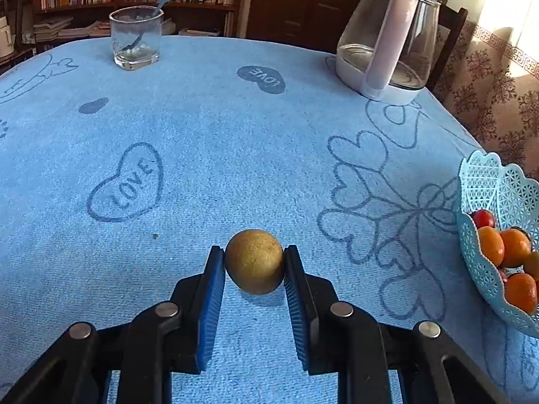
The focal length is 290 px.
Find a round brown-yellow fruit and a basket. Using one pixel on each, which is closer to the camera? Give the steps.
Round brown-yellow fruit: at (252, 253), depth ≈ 11.0 cm
Basket: at (491, 186), depth ≈ 24.7 cm
Comparison: 11.0 < 24.7
Closer to the camera: round brown-yellow fruit
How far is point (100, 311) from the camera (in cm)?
14.2
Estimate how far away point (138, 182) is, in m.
0.216
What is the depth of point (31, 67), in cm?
32.2
